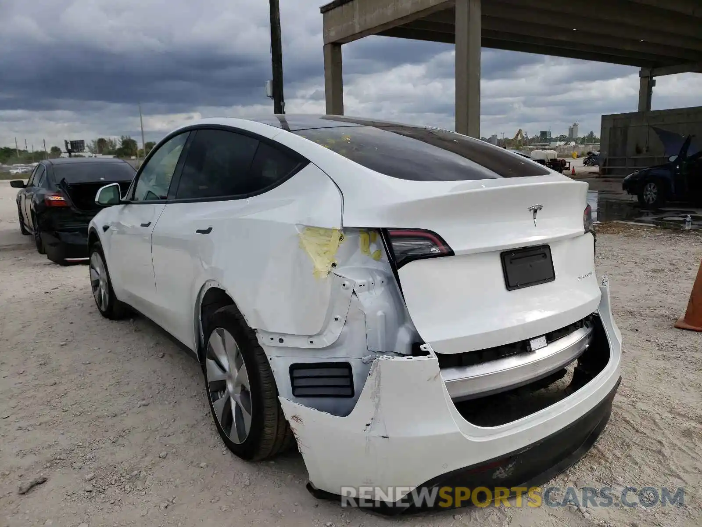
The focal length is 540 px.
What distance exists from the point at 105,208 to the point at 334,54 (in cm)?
1232

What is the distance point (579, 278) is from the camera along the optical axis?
2.55 metres

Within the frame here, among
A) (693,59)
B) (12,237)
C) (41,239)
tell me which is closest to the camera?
(41,239)

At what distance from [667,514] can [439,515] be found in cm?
94

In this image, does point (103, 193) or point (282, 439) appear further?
point (103, 193)

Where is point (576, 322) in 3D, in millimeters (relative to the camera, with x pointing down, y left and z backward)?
(272, -1039, -2492)

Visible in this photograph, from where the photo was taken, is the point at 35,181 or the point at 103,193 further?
the point at 35,181

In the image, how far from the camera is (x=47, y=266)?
7859 millimetres

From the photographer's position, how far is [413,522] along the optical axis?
7.22 ft

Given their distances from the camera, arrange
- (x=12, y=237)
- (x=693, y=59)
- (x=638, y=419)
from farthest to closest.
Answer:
(x=693, y=59) → (x=12, y=237) → (x=638, y=419)

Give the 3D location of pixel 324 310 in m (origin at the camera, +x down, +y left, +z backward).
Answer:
(0.18, 0.10, -2.04)

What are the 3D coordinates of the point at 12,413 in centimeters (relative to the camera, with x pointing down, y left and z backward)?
(91, 205, -328)

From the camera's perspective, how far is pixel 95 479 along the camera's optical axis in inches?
101

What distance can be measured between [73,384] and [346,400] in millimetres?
2517

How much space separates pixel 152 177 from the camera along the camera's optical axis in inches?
154

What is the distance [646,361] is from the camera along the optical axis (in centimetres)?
381

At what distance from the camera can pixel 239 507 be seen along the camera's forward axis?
2.34 meters

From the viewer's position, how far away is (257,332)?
2.31m

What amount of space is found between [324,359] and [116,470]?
4.50 feet

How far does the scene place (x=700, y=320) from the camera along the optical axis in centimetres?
439

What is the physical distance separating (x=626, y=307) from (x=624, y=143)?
21.2 m

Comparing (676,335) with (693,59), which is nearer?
(676,335)

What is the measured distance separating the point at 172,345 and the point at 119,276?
2.29 feet
